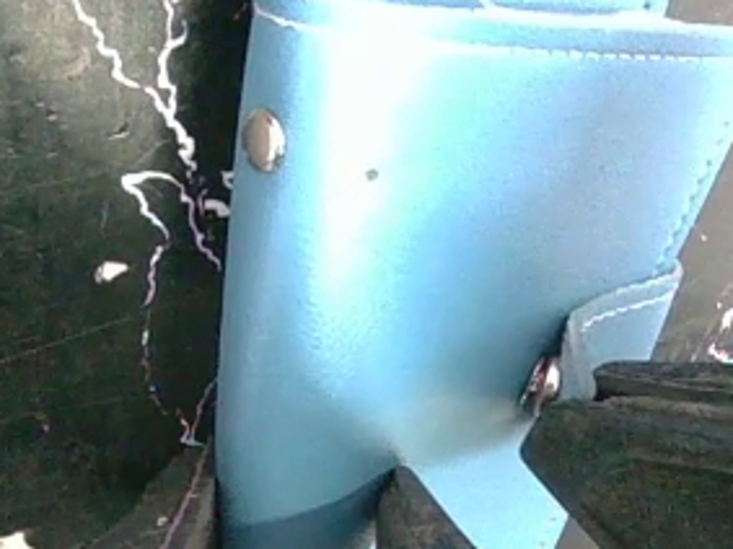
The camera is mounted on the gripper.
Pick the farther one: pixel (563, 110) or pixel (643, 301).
Pixel (643, 301).
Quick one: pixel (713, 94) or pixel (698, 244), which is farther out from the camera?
Pixel (698, 244).
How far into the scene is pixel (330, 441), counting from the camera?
12.4 cm.
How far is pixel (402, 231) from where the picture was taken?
11.4 cm.
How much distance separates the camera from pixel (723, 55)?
13.8 cm.
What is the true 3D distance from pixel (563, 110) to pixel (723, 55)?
3.0 cm.
